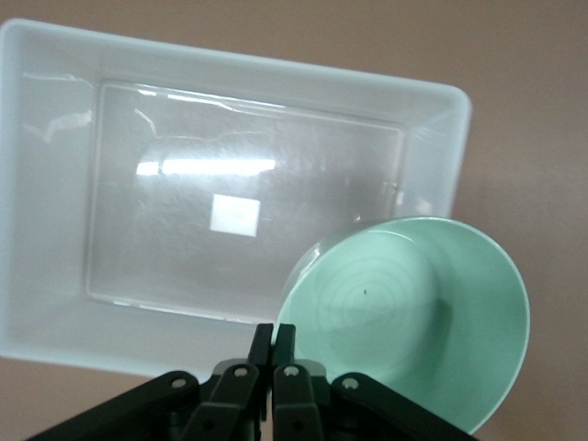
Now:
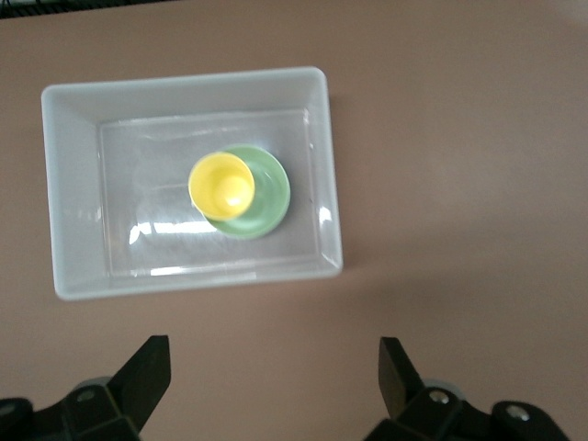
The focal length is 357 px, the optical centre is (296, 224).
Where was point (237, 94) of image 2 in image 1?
[319, 91]
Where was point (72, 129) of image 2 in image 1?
[54, 90]
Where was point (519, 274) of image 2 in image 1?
out of view
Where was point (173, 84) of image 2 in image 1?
[221, 60]
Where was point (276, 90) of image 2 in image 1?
[381, 100]
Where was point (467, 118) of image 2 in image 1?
out of view
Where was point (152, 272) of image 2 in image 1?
[143, 303]
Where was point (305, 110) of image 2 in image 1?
[404, 129]
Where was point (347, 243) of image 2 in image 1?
hidden
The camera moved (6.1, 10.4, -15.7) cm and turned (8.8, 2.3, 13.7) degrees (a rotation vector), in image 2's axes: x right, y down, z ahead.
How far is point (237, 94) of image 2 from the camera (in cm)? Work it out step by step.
Match in image 1: (319, 91)
Lens distortion: small
Corrected for the turn = (319, 91) rotated by (-8.8, -2.3, -13.7) degrees = (280, 150)
Parallax in y = 150 - 94 = 56 px
Pixels from centre = 150 - 224 = -74 px
Depth = (focal length · move down - pixels from centre · move ahead) / parallax = (357 · 10.4 - (-74) · (-15.7)) / 56 = (3712.8 - 1161.8) / 56 = 2551 / 56 = 45.6 cm
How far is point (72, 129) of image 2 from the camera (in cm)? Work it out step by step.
Match in image 1: (54, 90)
Lens distortion: small
Corrected for the turn = (54, 90) rotated by (-8.8, -2.3, -13.7) degrees = (22, 208)
Parallax in y = 208 - 129 = 79 px
Pixels from centre = 208 - 224 = -16 px
Depth = (focal length · move down - pixels from centre · move ahead) / parallax = (357 · 10.4 - (-16) · (-15.7)) / 79 = (3712.8 - 251.2) / 79 = 3461.6 / 79 = 43.8 cm
